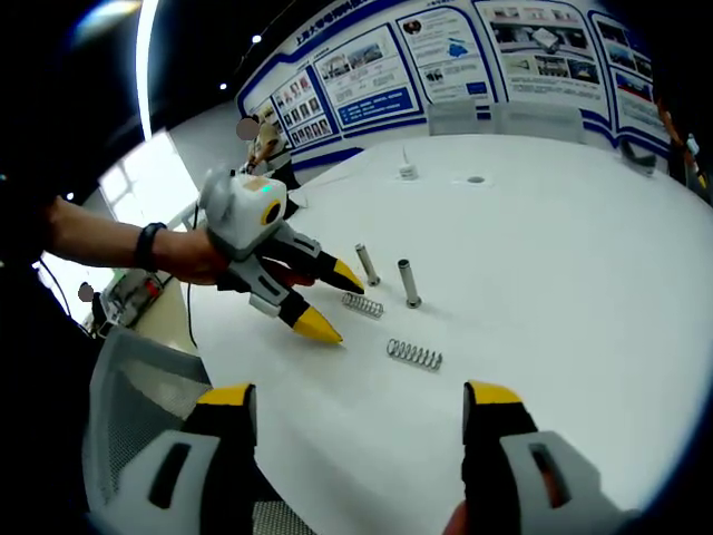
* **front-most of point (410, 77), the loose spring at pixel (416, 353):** the loose spring at pixel (416, 353)
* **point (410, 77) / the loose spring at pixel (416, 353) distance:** 241 centimetres
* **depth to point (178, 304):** 236 centimetres
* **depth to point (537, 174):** 38 centimetres
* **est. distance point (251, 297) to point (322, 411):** 12 centimetres
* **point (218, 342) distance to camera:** 31 centimetres
